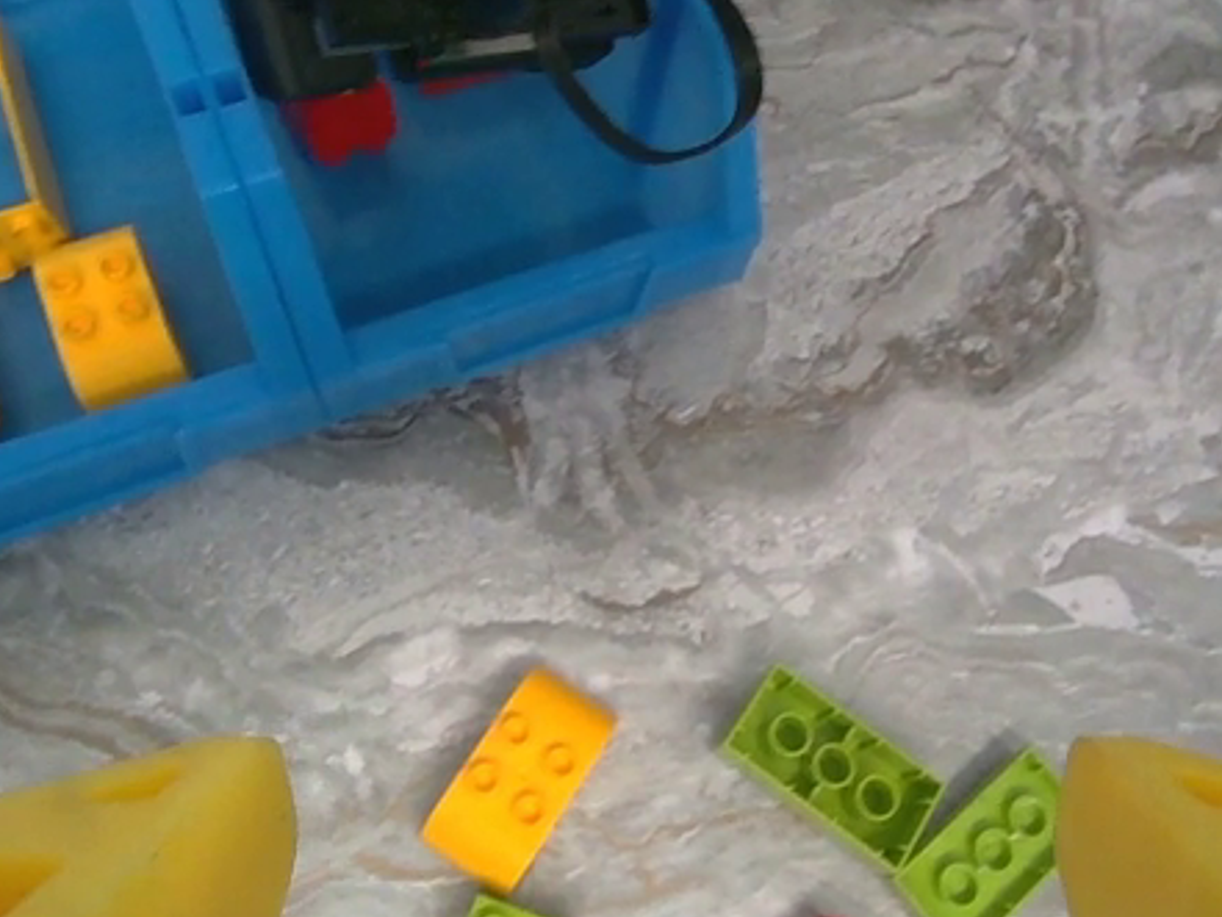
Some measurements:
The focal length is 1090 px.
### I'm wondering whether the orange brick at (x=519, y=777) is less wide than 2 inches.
yep

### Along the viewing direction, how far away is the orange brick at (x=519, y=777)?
about 13 inches

